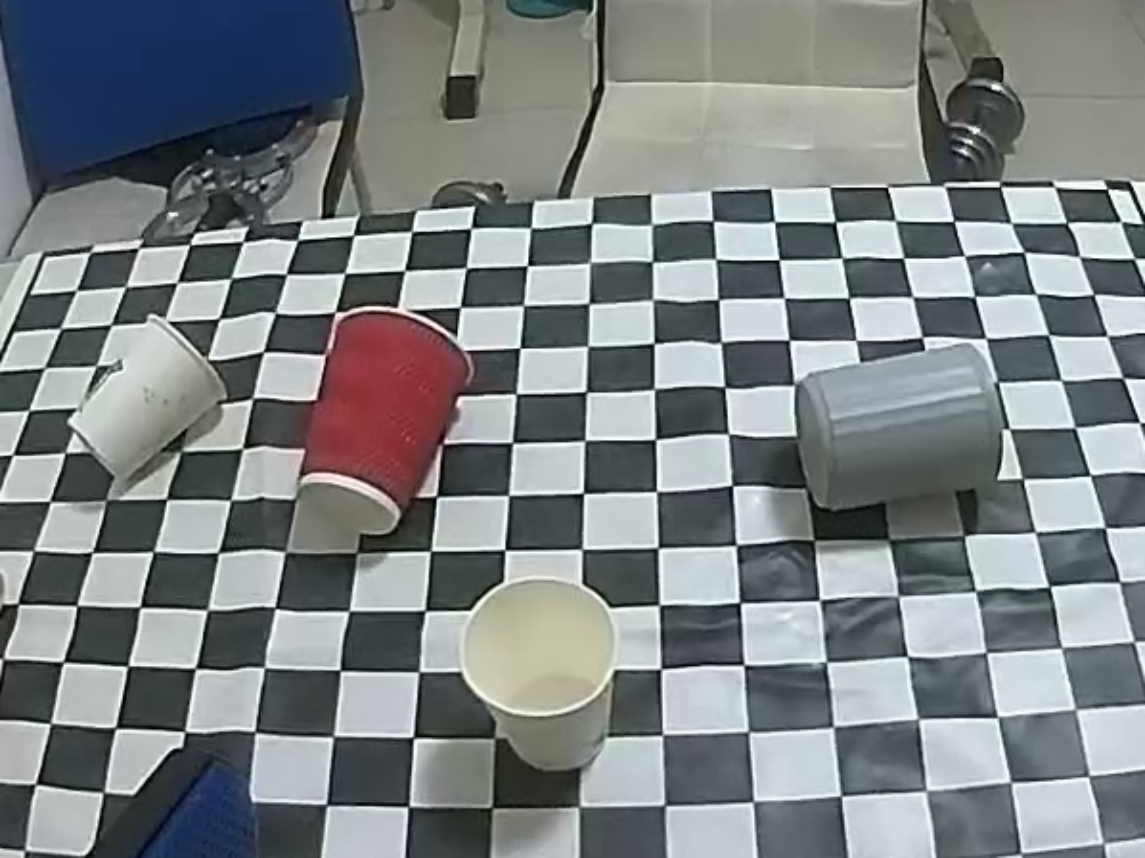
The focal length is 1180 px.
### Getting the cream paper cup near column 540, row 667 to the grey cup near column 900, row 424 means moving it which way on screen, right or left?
right

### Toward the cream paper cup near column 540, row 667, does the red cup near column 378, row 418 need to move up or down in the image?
down

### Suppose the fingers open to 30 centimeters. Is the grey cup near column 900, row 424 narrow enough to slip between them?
Yes

